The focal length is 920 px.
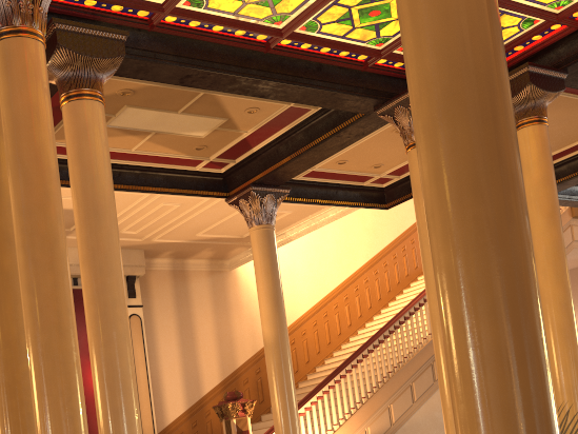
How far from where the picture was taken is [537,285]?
313 cm

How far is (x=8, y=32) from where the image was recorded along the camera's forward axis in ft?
22.3

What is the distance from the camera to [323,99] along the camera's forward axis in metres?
10.1

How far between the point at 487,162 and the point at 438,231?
0.27 m

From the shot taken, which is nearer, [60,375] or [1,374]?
[60,375]

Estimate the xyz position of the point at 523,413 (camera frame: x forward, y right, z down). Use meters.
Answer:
(2.92, 0.78, 0.63)

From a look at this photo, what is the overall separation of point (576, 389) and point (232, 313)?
9.75m

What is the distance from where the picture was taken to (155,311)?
17186 mm

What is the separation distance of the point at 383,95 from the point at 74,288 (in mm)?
7841

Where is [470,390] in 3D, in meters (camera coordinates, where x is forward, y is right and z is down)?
(3.00, 0.61, 0.57)

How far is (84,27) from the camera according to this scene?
793cm

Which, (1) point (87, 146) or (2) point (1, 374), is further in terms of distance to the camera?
(1) point (87, 146)

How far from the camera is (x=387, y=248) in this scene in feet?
69.2

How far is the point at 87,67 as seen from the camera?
798cm

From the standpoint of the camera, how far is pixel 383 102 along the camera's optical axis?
34.3 ft

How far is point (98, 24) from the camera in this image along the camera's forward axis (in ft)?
27.7

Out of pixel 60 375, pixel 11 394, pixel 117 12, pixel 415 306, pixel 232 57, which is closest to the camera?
pixel 60 375

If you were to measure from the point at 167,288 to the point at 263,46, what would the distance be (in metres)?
8.87

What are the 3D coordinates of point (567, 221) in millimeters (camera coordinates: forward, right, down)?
(18885, 5672, 108)

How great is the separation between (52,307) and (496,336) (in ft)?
13.2

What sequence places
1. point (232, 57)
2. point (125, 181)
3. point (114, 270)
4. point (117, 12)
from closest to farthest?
point (114, 270) → point (117, 12) → point (232, 57) → point (125, 181)

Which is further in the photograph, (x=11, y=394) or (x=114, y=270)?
(x=114, y=270)

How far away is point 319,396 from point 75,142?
7397mm
